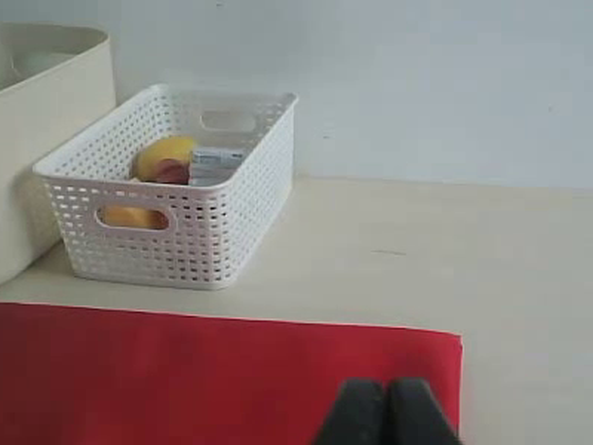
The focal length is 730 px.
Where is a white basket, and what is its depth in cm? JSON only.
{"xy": [220, 221], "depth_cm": 51.7}
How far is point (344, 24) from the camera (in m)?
0.645
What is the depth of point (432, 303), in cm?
53.2
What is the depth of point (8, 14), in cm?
68.2
